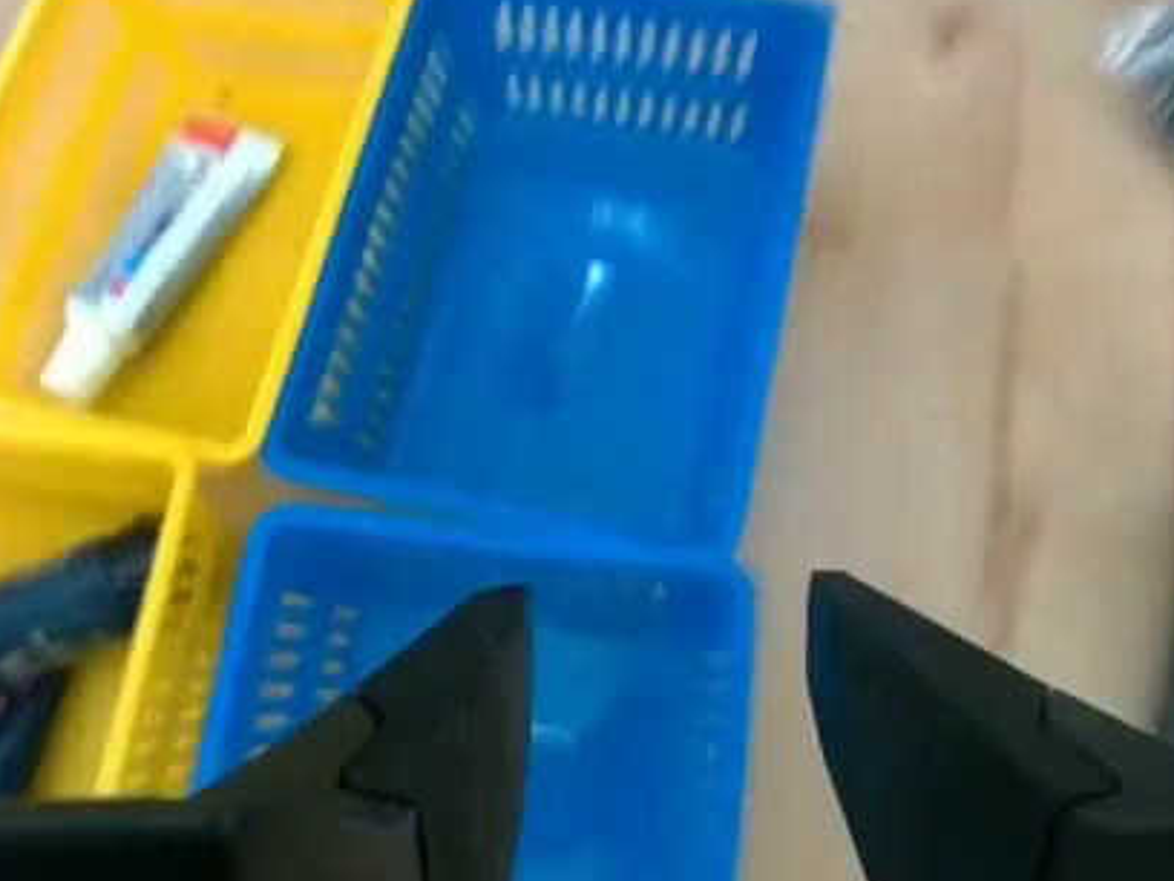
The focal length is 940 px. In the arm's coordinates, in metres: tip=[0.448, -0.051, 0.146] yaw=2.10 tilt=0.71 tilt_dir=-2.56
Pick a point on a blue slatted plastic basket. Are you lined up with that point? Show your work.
Blue slatted plastic basket: pixel (533, 358)
Where the gripper would land, going straight down: (643, 707)
Offset right in the picture: about -0.030 m
Offset up in the picture: about 0.099 m
Picture right, in the arm's axes = (cos(yaw), sin(yaw)) = (cos(2.10), sin(2.10)) = (-0.505, 0.863)
Picture up, in the arm's axes = (-sin(yaw), cos(yaw)) = (-0.863, -0.505)
Move = offset right * picture right + offset up * picture up = -0.030 * (-0.505, 0.863) + 0.099 * (-0.863, -0.505) = (-0.070, -0.076) m
Target = tip + move = (0.448, -0.051) + (-0.070, -0.076) = (0.378, -0.127) m
Length of the move = sqrt((-0.070)^2 + (-0.076)^2) = 0.103 m
Lined up (within 0.02 m)? 0.103 >= 0.02, so no
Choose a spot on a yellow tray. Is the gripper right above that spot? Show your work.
Yellow tray: pixel (228, 18)
Where the gripper would land, going straight down: (643, 707)
Offset right in the picture: about -0.125 m
Offset up in the picture: about 0.203 m
Picture right, in the arm's axes = (cos(yaw), sin(yaw)) = (cos(2.10), sin(2.10)) = (-0.505, 0.863)
Picture up, in the arm's axes = (-sin(yaw), cos(yaw)) = (-0.863, -0.505)
Move = offset right * picture right + offset up * picture up = -0.125 * (-0.505, 0.863) + 0.203 * (-0.863, -0.505) = (-0.112, -0.210) m
Target = tip + move = (0.448, -0.051) + (-0.112, -0.210) = (0.336, -0.261) m
Length of the move = sqrt((-0.112)^2 + (-0.210)^2) = 0.238 m
Lined up (within 0.02 m)? 0.238 >= 0.02, so no
